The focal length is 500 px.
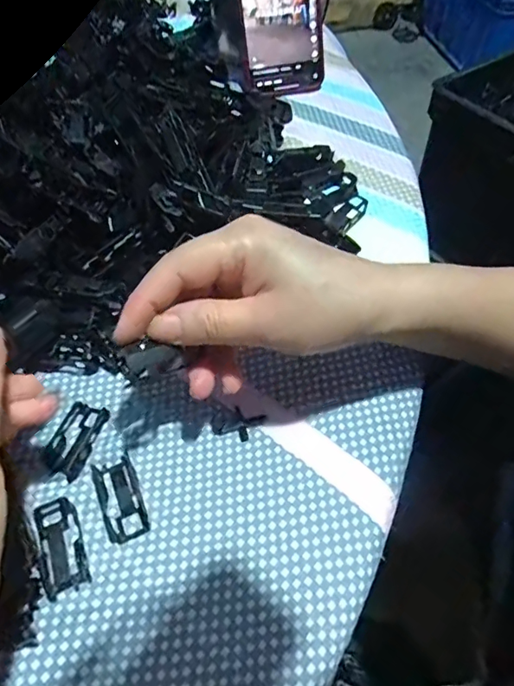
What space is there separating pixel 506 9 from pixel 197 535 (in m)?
2.439

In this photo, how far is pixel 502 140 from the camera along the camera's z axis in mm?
743

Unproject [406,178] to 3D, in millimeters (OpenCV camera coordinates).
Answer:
(118, -130, 384)

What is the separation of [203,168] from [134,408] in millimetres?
168

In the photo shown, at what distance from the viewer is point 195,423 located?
277 mm

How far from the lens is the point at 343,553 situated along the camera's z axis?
0.241 meters

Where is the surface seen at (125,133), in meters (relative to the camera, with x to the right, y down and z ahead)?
(-0.083, -0.133, 0.303)

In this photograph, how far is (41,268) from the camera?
0.290 m

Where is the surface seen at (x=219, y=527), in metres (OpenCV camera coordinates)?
(-0.018, 0.088, 0.248)

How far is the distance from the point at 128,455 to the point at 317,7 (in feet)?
1.352

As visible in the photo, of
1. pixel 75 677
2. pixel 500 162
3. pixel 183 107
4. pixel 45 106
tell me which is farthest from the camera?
pixel 500 162

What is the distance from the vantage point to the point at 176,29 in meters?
0.480

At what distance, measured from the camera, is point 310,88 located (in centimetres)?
46.2

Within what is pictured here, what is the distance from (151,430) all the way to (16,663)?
11.1 centimetres

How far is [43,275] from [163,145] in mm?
108

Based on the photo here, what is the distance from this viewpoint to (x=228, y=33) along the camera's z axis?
0.464 metres

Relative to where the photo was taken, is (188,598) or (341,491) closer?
(188,598)

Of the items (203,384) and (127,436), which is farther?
(127,436)

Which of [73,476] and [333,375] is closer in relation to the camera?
[73,476]

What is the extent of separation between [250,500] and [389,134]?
1.080ft

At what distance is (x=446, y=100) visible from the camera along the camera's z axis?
0.770 m

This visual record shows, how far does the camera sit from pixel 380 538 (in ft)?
0.815

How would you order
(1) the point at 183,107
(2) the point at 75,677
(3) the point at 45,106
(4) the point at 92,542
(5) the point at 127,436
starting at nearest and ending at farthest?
(2) the point at 75,677
(4) the point at 92,542
(5) the point at 127,436
(3) the point at 45,106
(1) the point at 183,107
